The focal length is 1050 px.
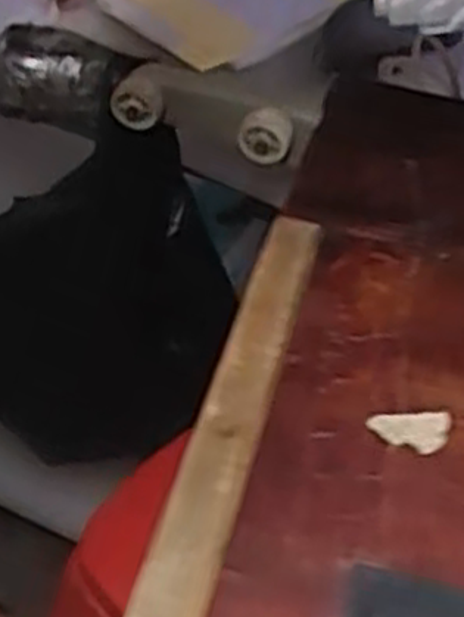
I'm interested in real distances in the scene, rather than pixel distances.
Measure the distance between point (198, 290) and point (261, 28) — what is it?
30.9cm

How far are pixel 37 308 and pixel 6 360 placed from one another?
0.085 m

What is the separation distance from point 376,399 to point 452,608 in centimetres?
13.9

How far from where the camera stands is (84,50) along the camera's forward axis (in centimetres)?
84.2

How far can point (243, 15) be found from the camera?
45.03 inches

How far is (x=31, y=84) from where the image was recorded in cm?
84.1

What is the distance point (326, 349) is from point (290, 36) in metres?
0.590

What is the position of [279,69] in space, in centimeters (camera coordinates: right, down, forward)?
(5.0, -25.4, 110.0)

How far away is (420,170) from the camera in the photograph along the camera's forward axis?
75.6 cm

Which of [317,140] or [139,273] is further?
[139,273]

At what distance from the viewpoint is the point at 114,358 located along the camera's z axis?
1.116 m

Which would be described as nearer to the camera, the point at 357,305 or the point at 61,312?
the point at 357,305

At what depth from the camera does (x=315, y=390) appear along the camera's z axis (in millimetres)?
614

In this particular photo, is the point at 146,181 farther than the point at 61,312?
No

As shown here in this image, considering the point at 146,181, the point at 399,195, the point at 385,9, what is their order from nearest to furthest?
1. the point at 385,9
2. the point at 399,195
3. the point at 146,181

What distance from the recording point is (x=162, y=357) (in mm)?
1103

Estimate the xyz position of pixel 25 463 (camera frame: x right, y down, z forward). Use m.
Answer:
(-0.272, 0.203, 1.428)

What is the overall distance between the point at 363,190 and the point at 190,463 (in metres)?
0.277

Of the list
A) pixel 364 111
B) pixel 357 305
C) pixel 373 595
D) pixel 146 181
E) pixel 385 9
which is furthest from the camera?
pixel 146 181

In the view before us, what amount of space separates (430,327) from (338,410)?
9.4 centimetres

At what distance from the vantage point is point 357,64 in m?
1.096

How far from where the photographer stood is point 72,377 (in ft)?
3.745

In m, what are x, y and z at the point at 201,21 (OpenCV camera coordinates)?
(-0.035, -0.320, 1.150)
